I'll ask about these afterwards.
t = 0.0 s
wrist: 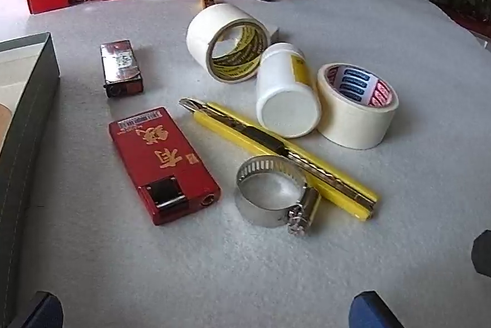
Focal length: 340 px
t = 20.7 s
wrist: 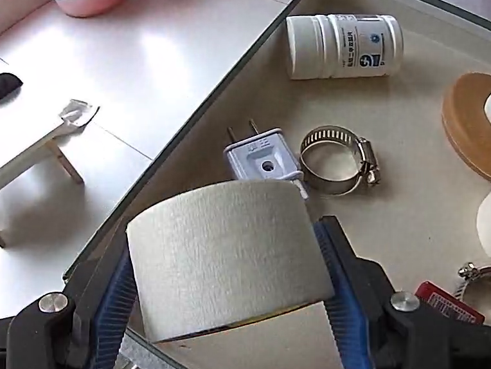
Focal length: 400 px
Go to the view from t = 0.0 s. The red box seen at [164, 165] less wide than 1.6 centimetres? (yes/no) No
